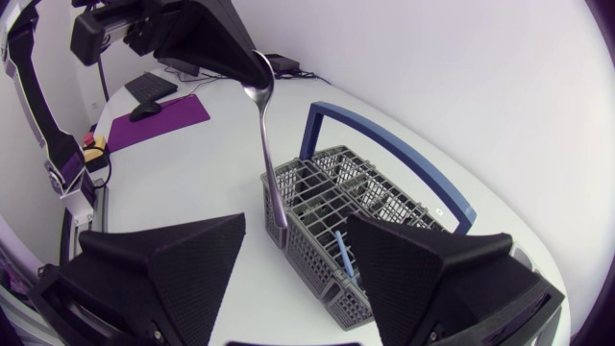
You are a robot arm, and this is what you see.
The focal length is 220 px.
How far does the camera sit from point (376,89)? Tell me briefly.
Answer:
0.755m, roughly.
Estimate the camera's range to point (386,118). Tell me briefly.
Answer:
0.723m, roughly.
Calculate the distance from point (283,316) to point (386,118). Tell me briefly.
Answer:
Approximately 0.690m.
